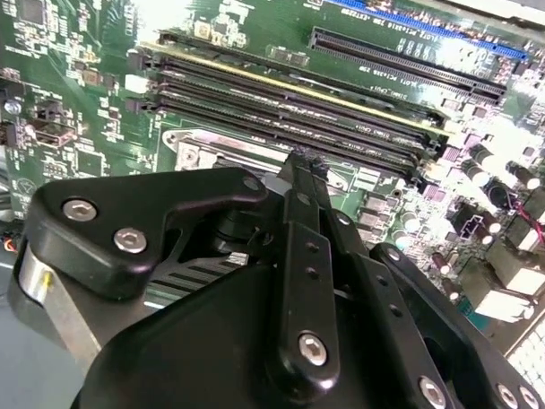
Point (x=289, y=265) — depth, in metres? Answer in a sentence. The camera sees point (x=289, y=265) at a depth of 0.080 metres.
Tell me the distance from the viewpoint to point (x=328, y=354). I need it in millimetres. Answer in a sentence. Along the camera's viewing axis, point (x=328, y=354) is 63 millimetres out.
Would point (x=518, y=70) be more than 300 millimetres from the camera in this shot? No
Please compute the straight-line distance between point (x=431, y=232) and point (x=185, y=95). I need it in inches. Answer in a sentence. Point (x=431, y=232) and point (x=185, y=95) are 6.1 inches apart.
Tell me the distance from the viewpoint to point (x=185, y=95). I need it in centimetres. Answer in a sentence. Point (x=185, y=95) lies at roughly 17.5 centimetres from the camera.
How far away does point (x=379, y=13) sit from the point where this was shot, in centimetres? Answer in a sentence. Point (x=379, y=13) has a depth from the camera of 15.1 centimetres.
